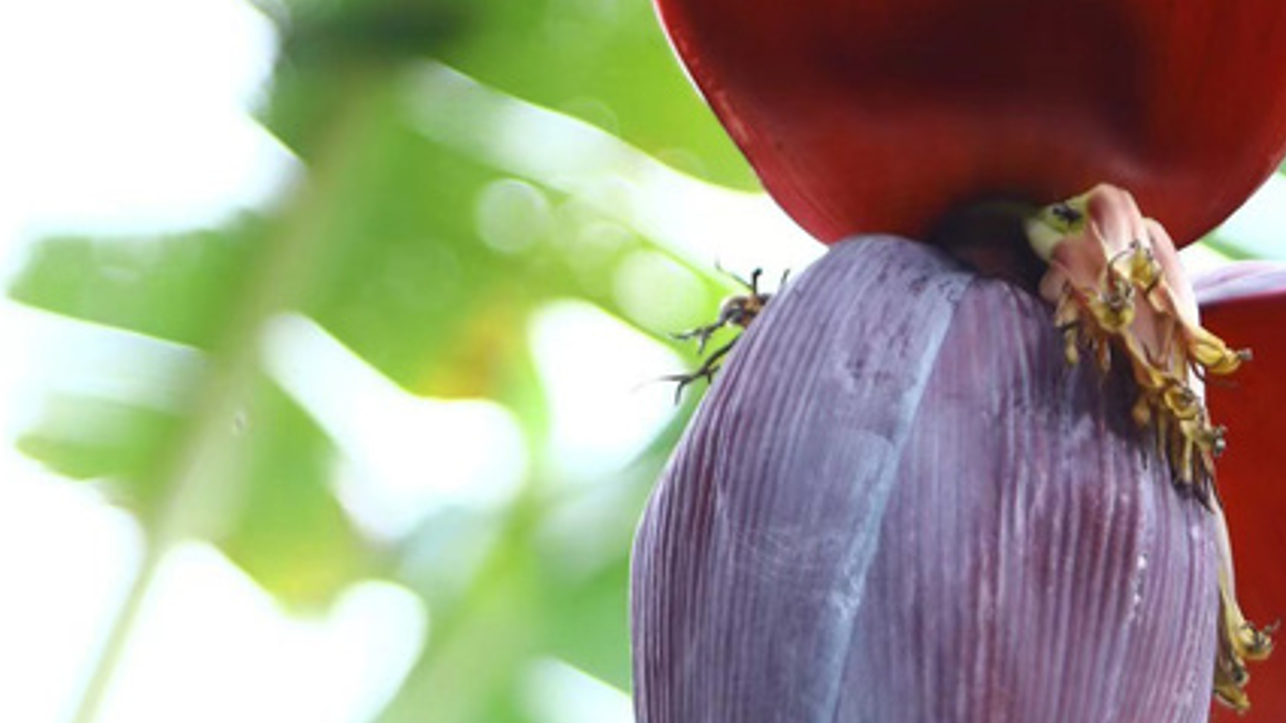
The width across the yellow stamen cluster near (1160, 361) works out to 29mm.
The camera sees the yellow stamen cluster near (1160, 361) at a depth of 753mm.
